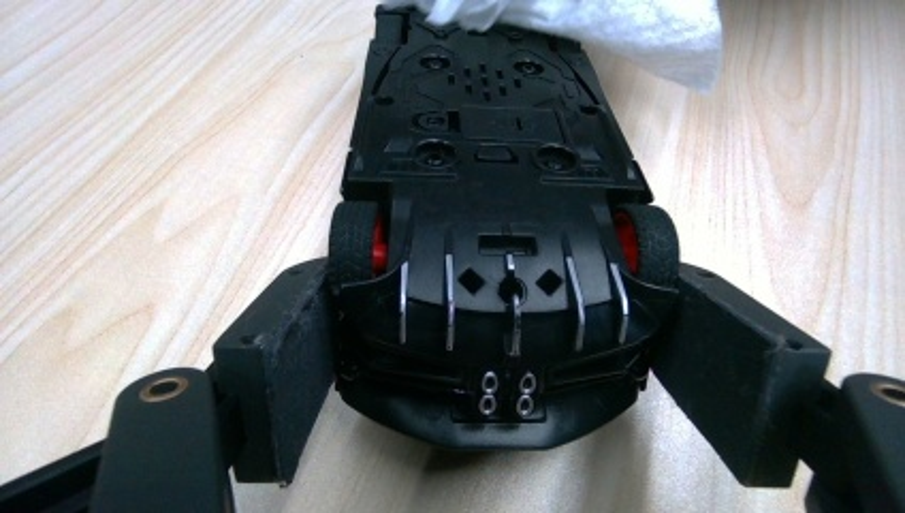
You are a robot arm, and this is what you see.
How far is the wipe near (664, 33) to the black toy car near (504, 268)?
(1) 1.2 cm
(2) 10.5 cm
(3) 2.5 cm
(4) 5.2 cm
2

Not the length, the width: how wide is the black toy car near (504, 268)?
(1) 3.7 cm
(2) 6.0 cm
2

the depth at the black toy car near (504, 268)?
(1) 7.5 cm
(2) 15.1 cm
1

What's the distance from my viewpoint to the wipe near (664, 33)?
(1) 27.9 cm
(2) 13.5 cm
2

